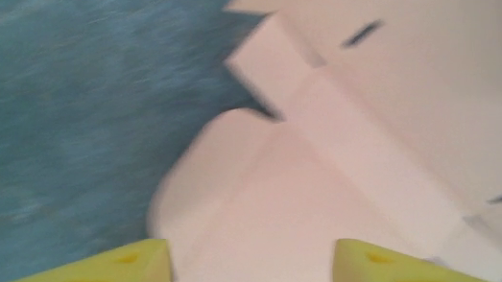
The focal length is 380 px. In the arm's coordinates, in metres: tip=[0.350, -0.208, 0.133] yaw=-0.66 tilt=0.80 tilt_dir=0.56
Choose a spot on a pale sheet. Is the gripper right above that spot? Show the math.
Pale sheet: pixel (375, 107)
Going straight down, the gripper lands at: (178, 241)
Error right in the image: about 0.112 m
Error up in the image: about 0.076 m
Image right, in the arm's axes = (cos(yaw), sin(yaw)) = (cos(-0.66), sin(-0.66)) = (0.790, -0.613)
Image up, in the arm's axes = (-sin(yaw), cos(yaw)) = (0.613, 0.790)
Move = error right * image right + error up * image up = 0.112 * (0.790, -0.613) + 0.076 * (0.613, 0.790) = (0.135, -0.009) m
Goal = tip + move = (0.350, -0.208) + (0.135, -0.009) = (0.485, -0.217) m
Distance to move = sqrt(0.135^2 + (-0.009)^2) = 0.135 m
Lined up (within 0.02 m)? 0.135 >= 0.02, so no
